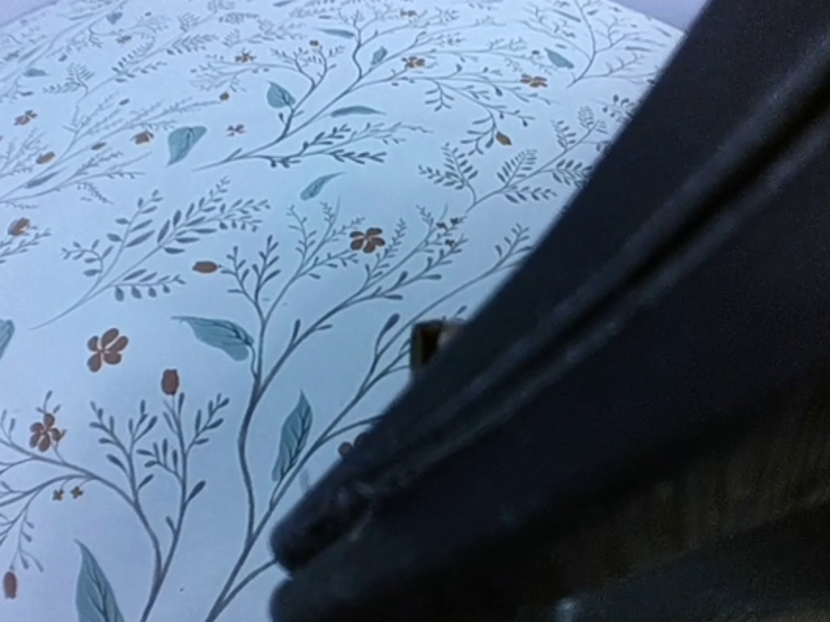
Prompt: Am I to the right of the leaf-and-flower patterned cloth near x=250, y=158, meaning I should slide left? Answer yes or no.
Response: yes

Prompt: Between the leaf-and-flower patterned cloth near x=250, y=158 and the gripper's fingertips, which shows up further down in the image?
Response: the gripper's fingertips

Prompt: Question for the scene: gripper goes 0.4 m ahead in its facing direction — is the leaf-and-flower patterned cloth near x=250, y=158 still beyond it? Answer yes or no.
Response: no

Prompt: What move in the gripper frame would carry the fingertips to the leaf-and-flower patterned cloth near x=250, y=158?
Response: left: 0.081 m, then up: 0.052 m, then forward: 0.175 m

